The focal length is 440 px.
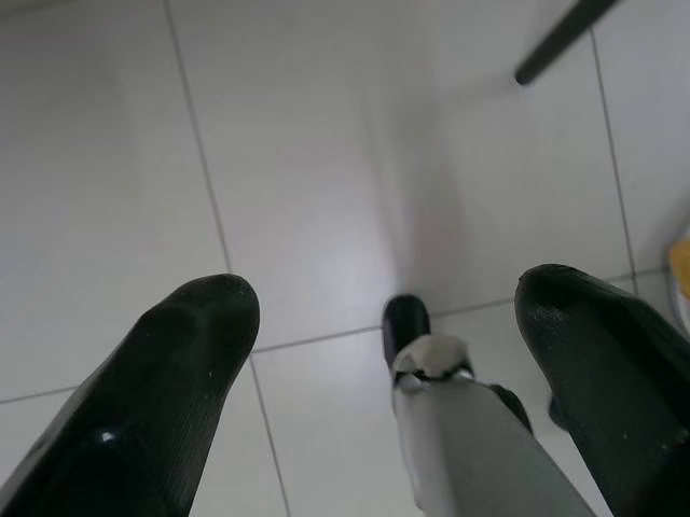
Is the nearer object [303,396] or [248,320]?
[248,320]

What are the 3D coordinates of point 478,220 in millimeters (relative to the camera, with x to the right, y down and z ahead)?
(184, -53, 630)

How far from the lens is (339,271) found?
0.643 metres

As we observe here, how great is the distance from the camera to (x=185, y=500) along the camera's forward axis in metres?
0.073

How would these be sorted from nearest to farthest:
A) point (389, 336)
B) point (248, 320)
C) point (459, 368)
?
point (248, 320) → point (459, 368) → point (389, 336)

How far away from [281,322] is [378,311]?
144 mm

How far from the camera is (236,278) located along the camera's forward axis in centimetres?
10.0

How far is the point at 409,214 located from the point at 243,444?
0.432m

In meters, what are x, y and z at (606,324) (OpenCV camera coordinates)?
(0.042, 0.011, 0.071)

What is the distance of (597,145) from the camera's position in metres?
0.618

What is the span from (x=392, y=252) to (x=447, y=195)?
4.44 inches

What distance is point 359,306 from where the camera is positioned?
0.647 metres

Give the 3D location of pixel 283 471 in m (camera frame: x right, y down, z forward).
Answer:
(-0.102, 0.330, 0.674)

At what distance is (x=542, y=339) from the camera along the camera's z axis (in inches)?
3.61

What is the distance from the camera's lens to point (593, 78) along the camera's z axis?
0.609 meters

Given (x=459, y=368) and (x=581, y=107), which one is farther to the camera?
(x=581, y=107)

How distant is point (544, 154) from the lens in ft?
2.035

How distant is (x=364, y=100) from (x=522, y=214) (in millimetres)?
277

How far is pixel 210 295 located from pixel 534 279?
0.222ft

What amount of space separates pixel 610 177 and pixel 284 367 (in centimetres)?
54.8

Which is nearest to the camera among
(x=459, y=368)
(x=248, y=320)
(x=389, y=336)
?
(x=248, y=320)

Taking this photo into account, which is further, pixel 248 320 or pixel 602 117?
pixel 602 117

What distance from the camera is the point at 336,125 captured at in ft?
2.061
